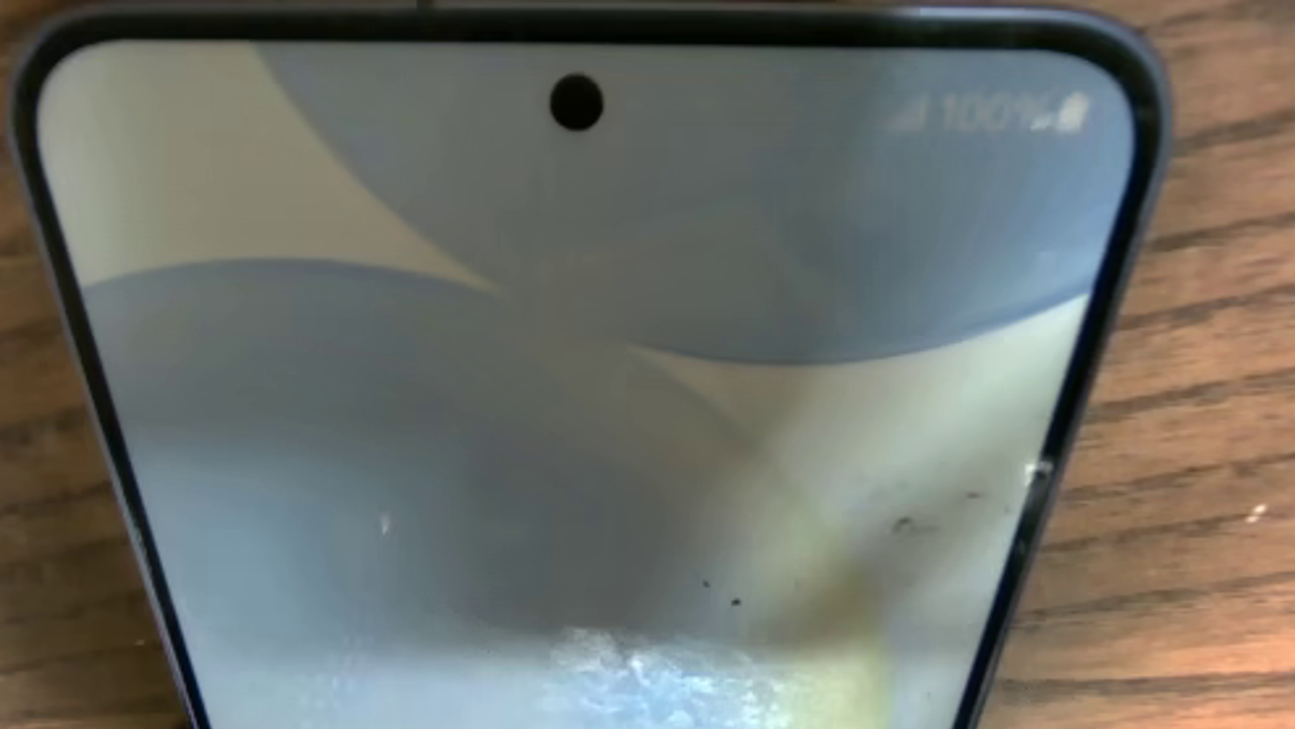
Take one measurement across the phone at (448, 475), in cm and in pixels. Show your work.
Actual size ≈ 7.5 cm
Edges: (114, 475), (1057, 475)
Size in the image = 1057 - 114 = 943 px
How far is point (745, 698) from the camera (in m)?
0.078
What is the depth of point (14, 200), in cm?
6.5
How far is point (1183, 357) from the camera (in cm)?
7.1
